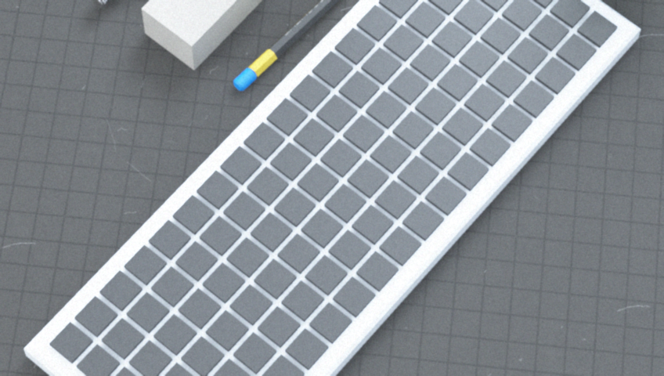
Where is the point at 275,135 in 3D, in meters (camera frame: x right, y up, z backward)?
(-0.031, 0.028, -1.198)

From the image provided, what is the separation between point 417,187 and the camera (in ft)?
3.89

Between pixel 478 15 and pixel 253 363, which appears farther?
pixel 478 15

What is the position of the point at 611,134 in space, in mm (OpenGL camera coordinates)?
(153, 29, -1219)

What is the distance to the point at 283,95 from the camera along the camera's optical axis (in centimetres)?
121.2

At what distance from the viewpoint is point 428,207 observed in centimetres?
118.1

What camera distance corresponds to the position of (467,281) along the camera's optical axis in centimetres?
118.1

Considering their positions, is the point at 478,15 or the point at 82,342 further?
the point at 478,15

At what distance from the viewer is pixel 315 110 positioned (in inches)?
47.55

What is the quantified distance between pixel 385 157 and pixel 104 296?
6.60 inches

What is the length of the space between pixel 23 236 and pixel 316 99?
0.572 ft

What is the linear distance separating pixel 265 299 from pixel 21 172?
0.16 meters

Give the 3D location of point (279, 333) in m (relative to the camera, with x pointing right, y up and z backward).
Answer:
(-0.027, -0.075, -1.150)

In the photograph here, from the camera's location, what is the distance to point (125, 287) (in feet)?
3.81

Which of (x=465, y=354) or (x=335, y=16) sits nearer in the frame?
(x=465, y=354)

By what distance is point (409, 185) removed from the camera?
46.73 inches

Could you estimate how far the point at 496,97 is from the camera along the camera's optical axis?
1.21m

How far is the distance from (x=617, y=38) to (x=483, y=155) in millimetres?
106

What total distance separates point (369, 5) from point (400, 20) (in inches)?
0.78

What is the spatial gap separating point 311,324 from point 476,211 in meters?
0.11

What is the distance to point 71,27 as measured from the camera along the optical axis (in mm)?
1244
